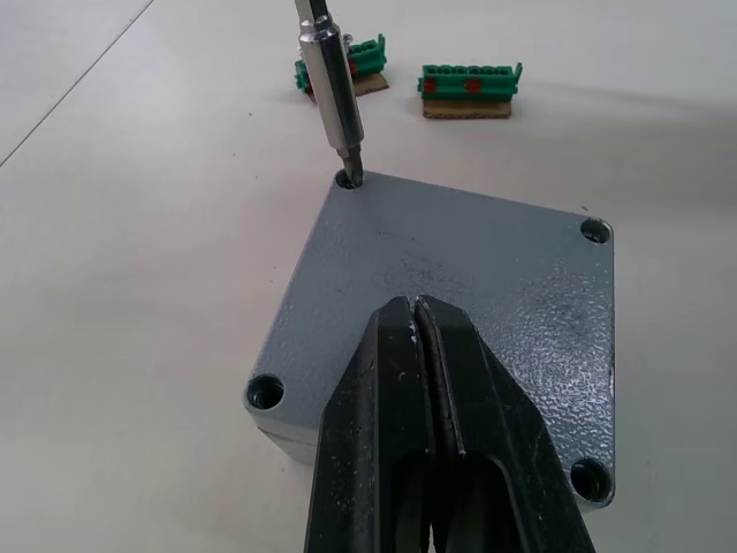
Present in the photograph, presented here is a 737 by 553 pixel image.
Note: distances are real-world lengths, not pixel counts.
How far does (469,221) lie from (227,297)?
96mm

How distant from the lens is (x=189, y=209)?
0.637 ft

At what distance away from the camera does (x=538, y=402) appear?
94mm

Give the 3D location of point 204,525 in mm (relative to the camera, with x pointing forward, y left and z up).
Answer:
(128, 47, -72)

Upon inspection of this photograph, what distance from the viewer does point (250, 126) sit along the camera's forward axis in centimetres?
22.3

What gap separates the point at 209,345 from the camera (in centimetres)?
15.9

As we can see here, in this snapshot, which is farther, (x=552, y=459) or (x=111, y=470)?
(x=111, y=470)

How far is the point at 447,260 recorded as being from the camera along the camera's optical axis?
113mm

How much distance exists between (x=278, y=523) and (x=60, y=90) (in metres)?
0.25

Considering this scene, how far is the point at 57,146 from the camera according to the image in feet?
0.71

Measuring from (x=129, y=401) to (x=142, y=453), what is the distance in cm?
1.9

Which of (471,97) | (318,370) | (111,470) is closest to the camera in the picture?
(318,370)

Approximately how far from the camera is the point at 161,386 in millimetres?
151

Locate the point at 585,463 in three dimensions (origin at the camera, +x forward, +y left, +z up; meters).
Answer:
(0.088, -0.043, -0.037)

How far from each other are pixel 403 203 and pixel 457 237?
0.059 feet

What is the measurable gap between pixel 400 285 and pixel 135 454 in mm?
101

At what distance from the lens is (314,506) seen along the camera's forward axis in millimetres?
55

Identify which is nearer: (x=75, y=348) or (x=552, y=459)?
(x=552, y=459)

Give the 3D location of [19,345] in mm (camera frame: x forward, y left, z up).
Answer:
(160, 126, -25)

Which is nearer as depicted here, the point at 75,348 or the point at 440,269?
the point at 440,269

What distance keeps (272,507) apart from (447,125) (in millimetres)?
184

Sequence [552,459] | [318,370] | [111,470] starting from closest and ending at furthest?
[552,459] → [318,370] → [111,470]

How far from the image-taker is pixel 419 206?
12.3 centimetres
